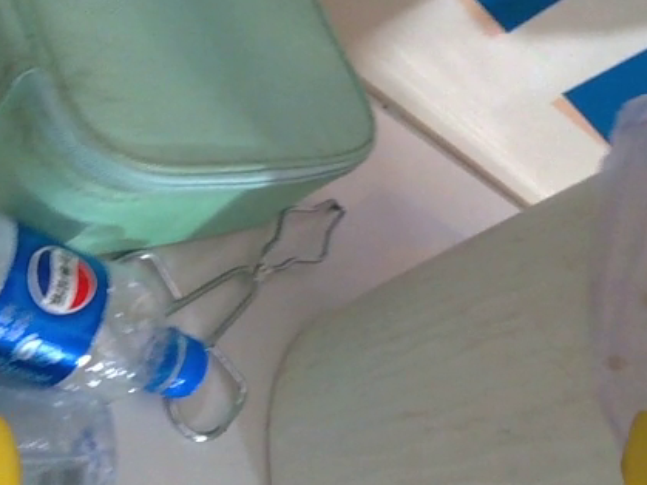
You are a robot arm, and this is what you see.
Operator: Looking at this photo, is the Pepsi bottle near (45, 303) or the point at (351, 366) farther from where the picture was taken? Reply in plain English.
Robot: My answer is the point at (351, 366).
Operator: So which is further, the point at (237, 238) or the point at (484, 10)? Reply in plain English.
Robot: Looks like the point at (484, 10).
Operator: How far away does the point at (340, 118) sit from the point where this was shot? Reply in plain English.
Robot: Around 35.7 centimetres.
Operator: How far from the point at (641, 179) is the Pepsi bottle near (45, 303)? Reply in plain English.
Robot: I'd say 22.5 centimetres.
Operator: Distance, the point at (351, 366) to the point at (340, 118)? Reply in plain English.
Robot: Estimated: 14.3 centimetres.
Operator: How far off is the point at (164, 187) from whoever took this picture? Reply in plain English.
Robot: Its depth is about 23.9 centimetres.
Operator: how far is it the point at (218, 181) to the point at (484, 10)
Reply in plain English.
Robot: They're about 40.6 centimetres apart.
